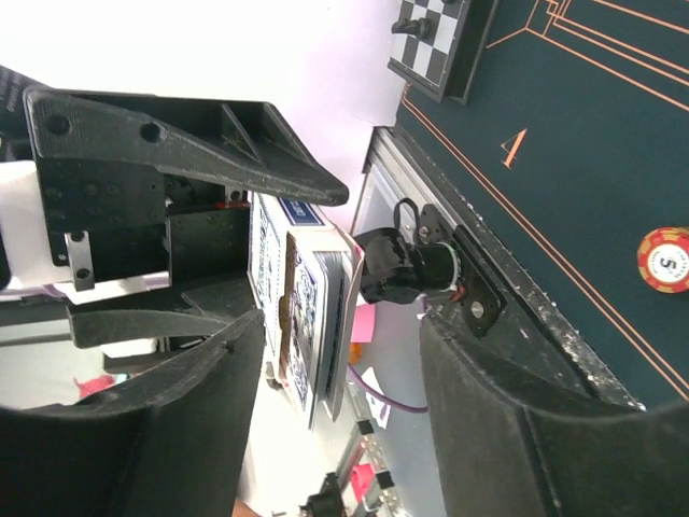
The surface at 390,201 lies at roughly 0.72 meters from the camera.
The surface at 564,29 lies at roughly 0.38 meters from the camera.
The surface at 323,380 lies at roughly 0.14 meters from the camera.
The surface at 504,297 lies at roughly 0.48 meters from the camera.
